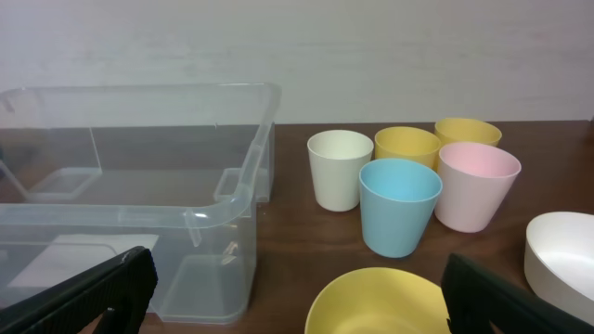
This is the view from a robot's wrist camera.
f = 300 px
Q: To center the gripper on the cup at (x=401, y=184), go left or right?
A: right
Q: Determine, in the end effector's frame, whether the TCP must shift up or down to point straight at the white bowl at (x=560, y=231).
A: down
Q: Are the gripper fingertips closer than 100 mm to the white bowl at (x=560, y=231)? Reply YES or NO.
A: NO
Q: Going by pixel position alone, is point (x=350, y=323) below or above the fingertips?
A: below
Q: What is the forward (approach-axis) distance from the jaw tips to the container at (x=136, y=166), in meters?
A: 0.347 m
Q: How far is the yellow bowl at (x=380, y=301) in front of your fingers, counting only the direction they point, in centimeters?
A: 10.8 cm
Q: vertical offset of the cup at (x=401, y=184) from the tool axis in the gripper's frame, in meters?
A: down: 0.080 m
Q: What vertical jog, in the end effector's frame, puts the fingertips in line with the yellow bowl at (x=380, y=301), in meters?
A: down: 0.134 m
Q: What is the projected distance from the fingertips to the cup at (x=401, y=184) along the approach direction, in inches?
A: 8.4 in
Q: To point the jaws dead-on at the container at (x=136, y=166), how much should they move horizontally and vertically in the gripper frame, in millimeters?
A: left: 245 mm, down: 122 mm
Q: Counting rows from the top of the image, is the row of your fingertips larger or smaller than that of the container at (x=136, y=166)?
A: larger
